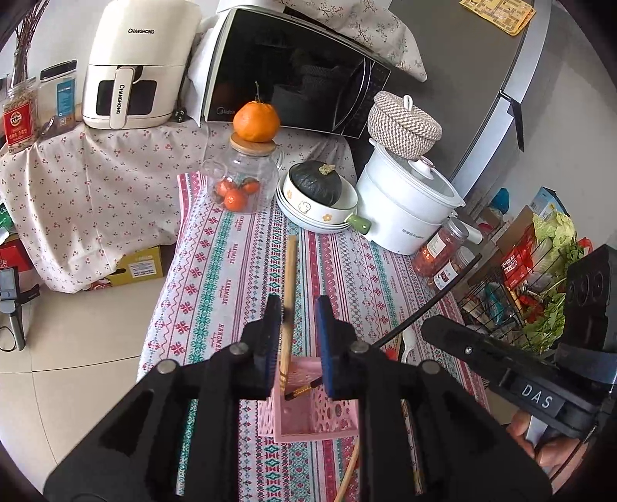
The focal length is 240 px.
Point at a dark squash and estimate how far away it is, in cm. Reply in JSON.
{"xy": [316, 178], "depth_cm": 40.6}
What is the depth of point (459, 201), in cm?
41.0
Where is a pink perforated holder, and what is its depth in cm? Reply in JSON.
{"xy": [311, 417], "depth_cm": 22.7}
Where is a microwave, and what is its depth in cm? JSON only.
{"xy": [320, 79], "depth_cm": 44.0}
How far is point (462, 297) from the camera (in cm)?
57.7
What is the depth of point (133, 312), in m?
0.497
